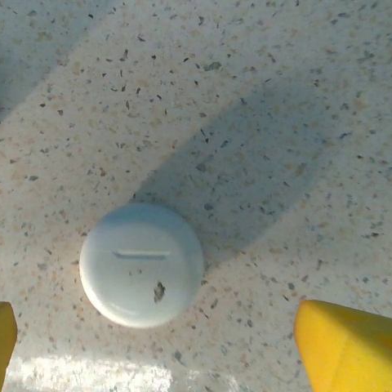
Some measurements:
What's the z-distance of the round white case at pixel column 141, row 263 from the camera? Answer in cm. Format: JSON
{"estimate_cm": 12.1}

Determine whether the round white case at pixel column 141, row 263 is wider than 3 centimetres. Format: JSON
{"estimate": true}

